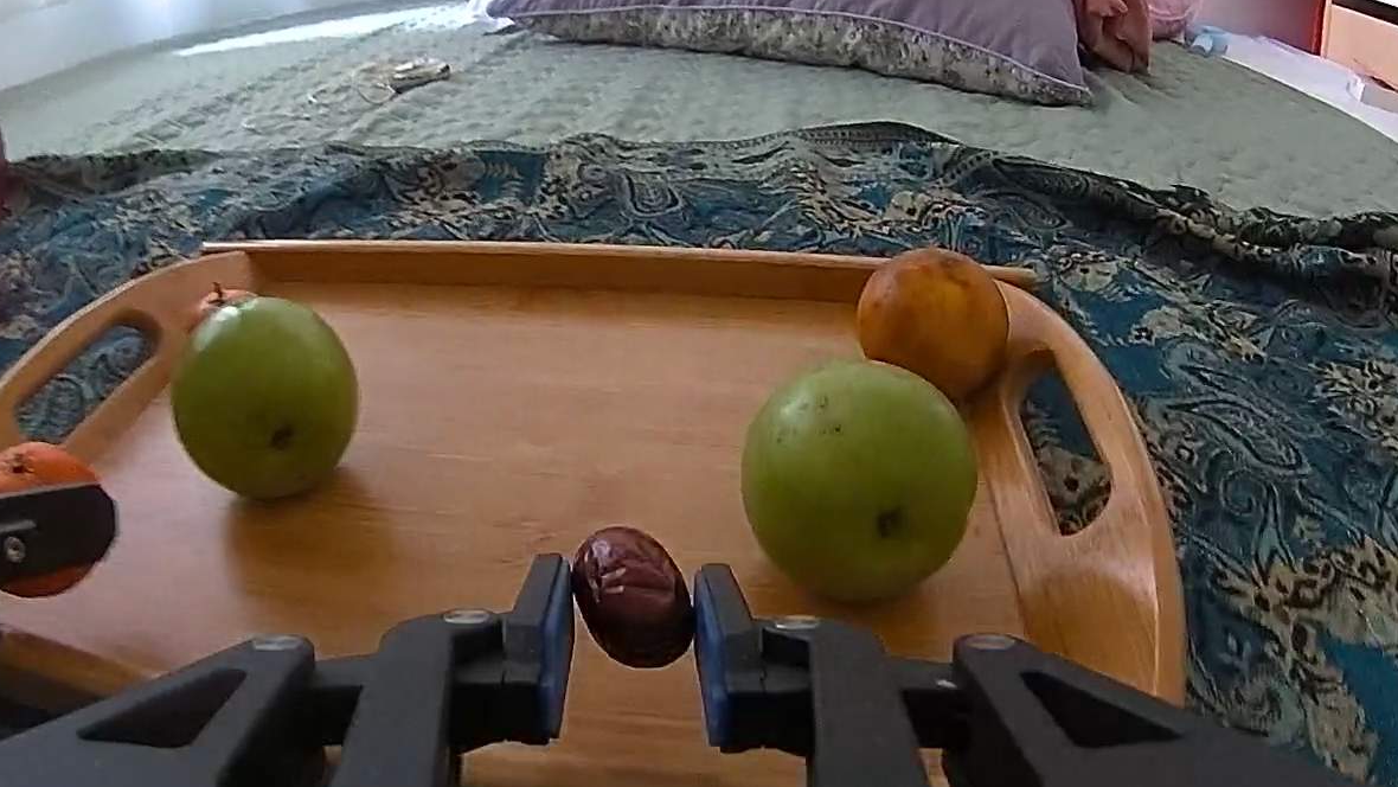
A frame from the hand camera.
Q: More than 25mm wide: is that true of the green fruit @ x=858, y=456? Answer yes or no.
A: Yes.
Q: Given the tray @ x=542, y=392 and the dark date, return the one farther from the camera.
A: The tray.
